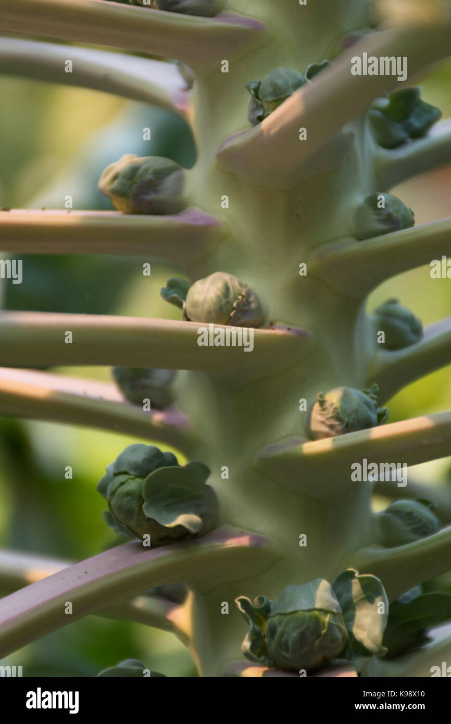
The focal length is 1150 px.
the brussels sprout at x=316, y=623 length	4.3 cm
object length the small green leaf at x=363, y=612	2.5 cm
the brussels sprout at x=316, y=623 camera depth	32.7 cm
estimated depth of the small green leaf at x=363, y=612	33.8 cm
direct distance the small green leaf at x=363, y=612–the brussels sprout at x=316, y=623	1.8 cm
